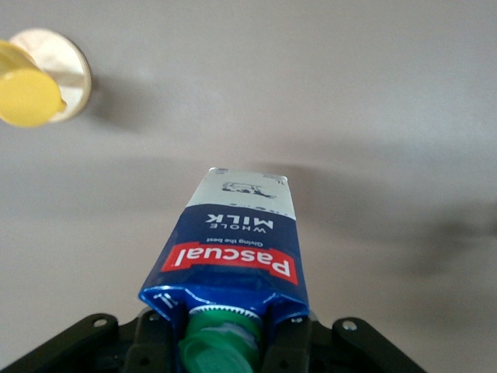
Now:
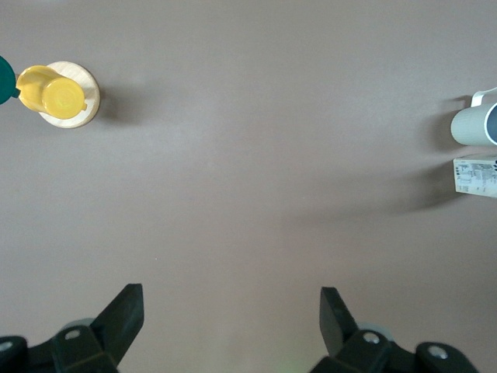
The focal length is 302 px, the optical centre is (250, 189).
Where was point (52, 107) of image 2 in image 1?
[8, 111]
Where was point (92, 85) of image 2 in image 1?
[82, 71]
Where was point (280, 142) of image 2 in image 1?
[315, 188]
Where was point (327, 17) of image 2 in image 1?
[413, 36]
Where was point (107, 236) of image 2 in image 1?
[78, 262]
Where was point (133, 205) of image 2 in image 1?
[115, 231]
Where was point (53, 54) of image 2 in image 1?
[33, 18]
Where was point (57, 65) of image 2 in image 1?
[34, 37]
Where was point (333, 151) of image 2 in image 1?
[379, 210]
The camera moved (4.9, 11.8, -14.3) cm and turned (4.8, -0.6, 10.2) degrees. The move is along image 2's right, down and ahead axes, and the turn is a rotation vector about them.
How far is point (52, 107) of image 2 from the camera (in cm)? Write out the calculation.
Match in image 1: (8, 111)
Lens distortion: small
Without the rotation = (8, 111) rotated by (-4.8, 0.6, -10.2) degrees = (8, 180)
Disparity in y = 180 − 107 = 73 px
Pixels from centre = 180 − 189 = -9 px
Depth = (focal length × move down − pixels from centre × move ahead) / disparity = (302 × 11.8 − (-9) × (-14.3)) / 73 = (3563.6 − 128.7) / 73 = 3434.9 / 73 = 47.1 cm
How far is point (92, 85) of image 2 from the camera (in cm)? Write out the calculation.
Match in image 1: (82, 71)
Lens distortion: small
Without the rotation = (82, 71) rotated by (-4.8, 0.6, -10.2) degrees = (75, 130)
Disparity in y = 130 − 85 = 45 px
Pixels from centre = 130 − 189 = -59 px
Depth = (focal length × move down − pixels from centre × move ahead) / disparity = (302 × 11.8 − (-59) × (-14.3)) / 45 = (3563.6 − 843.7) / 45 = 2719.9 / 45 = 60.4 cm
